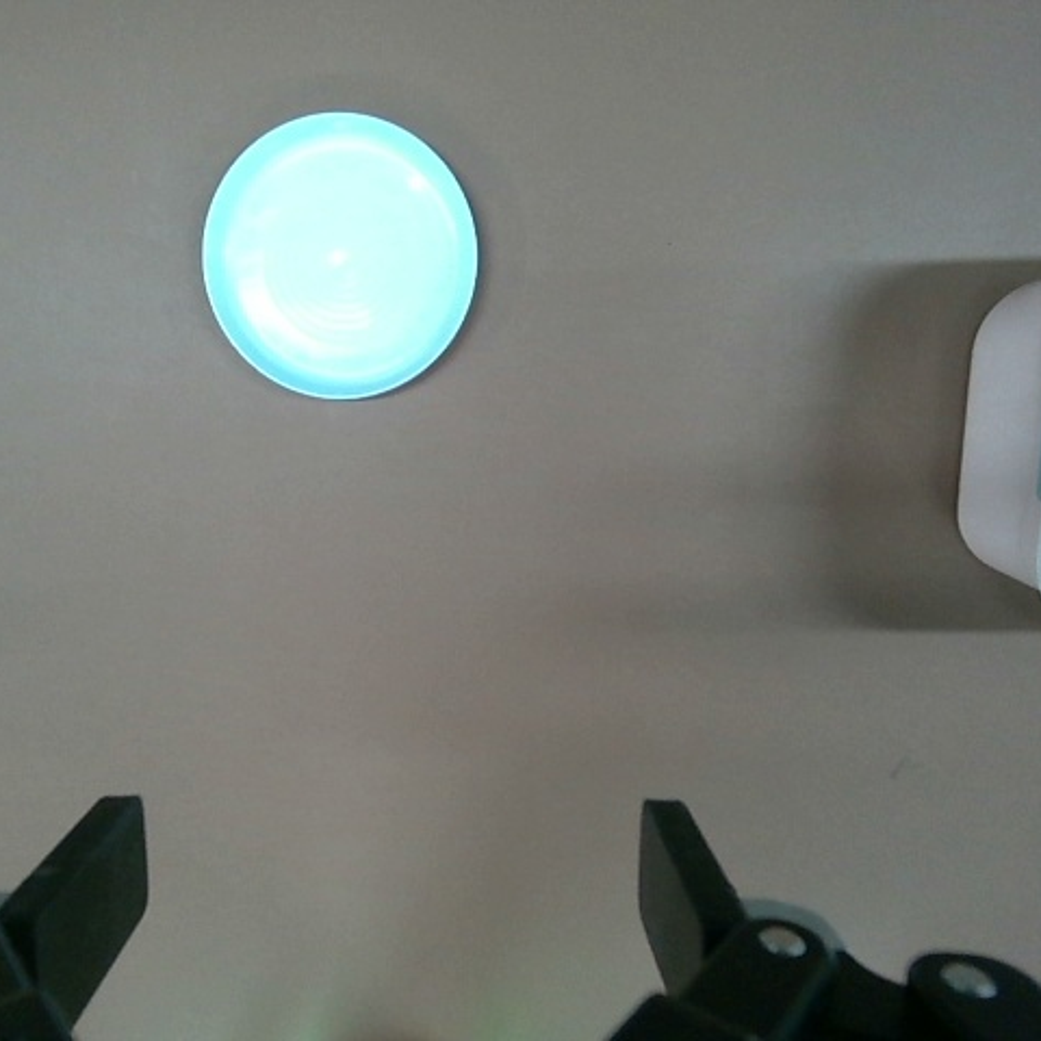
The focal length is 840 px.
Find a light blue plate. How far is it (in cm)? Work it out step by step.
Position in the image: (339, 239)
Edge pixels: (339, 113), (339, 397)
Size in the image = 397 − 113 = 284 px
Actual size ≈ 18.5 cm
Depth = focal length × actual size ÷ size in the image = 840 × 18.5 ÷ 284 = 54.7 cm
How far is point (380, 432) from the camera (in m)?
0.596
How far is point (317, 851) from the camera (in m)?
0.654
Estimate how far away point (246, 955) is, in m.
0.672
